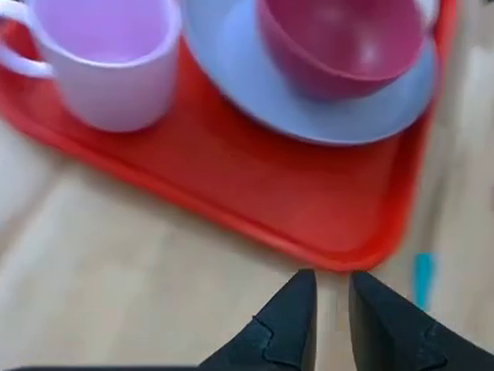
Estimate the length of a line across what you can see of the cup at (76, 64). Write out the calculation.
Physical size ≈ 12.0 cm
Edges: (0, 64), (176, 64)
Apparent size = 176 − 0 = 176 px
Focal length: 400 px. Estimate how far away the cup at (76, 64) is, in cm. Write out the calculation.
Depth = focal length × physical size / apparent size = 400 × 12.0 / 176 = 27.3 cm
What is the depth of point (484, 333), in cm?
35.9
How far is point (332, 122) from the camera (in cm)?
37.3
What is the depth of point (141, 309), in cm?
28.0
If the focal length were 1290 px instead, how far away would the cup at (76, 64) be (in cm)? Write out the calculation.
Depth = focal length × physical size / apparent size = 1290 × 12.0 / 176 = 88.0 cm
